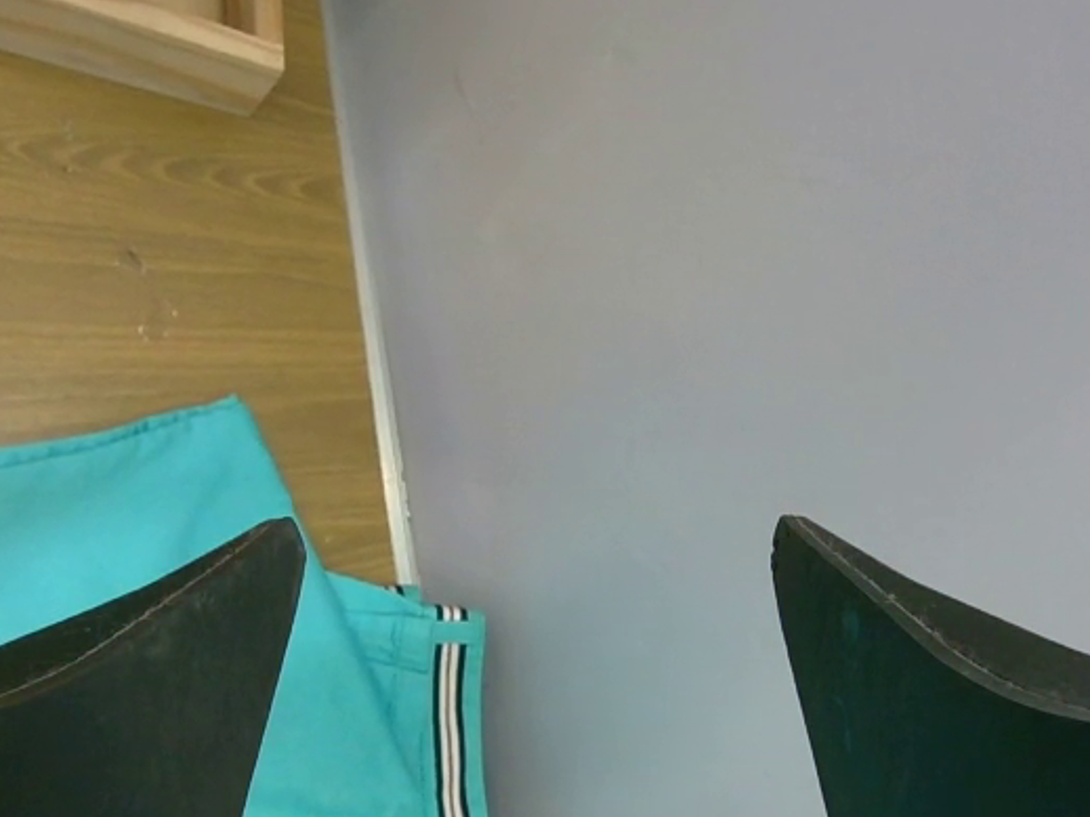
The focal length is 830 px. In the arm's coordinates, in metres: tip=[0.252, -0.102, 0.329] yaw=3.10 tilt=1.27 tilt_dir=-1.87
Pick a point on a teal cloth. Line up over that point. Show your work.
Teal cloth: at (11, 538)
Spot straight below the gripper: (112, 629)
Error right in the image ≈ -0.049 m
Error up in the image ≈ 0.033 m
Image right, in the arm's axes = (cos(yaw), sin(yaw)) = (cos(3.10), sin(3.10)) = (-0.999, 0.042)
Image up, in the arm's axes = (-sin(yaw), cos(yaw)) = (-0.042, -0.999)
Move = error right * image right + error up * image up = -0.049 * (-0.999, 0.042) + 0.033 * (-0.042, -0.999) = (0.048, -0.035) m
Goal = tip + move = (0.252, -0.102) + (0.048, -0.035) = (0.300, -0.137) m
Distance to move = sqrt(0.048^2 + (-0.035)^2) = 0.059 m
Lined up before moving (within 0.02 m)? 0.059 >= 0.02, so no
